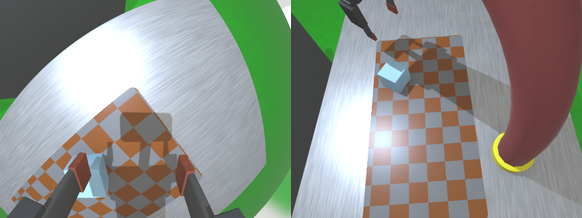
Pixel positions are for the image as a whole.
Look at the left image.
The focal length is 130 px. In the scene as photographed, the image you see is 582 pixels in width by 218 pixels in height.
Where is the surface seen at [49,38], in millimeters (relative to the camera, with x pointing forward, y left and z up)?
(450, 459, 339)

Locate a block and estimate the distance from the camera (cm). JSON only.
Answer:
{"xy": [97, 178], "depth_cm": 15.7}

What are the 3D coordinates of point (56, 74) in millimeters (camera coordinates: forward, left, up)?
(181, 150, 58)

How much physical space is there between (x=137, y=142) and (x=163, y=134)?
0.048 m

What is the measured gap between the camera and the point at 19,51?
345 mm

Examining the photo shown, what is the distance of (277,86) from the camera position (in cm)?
125.7

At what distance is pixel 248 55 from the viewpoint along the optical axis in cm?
106.4

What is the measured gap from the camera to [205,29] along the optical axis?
0.722 feet

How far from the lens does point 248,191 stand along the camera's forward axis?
141.5 centimetres

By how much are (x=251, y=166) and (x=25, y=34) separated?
958 mm

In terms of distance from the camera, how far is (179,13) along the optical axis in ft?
0.677

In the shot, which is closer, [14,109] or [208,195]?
[14,109]

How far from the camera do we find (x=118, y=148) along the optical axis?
0.214 metres

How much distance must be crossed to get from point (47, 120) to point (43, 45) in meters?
0.542

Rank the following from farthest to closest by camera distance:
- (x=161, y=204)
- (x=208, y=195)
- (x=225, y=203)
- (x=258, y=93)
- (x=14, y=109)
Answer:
(x=258, y=93) → (x=225, y=203) → (x=208, y=195) → (x=161, y=204) → (x=14, y=109)

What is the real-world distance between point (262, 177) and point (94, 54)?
9.480 feet

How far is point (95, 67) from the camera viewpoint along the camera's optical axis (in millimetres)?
193

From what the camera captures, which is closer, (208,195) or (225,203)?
(208,195)
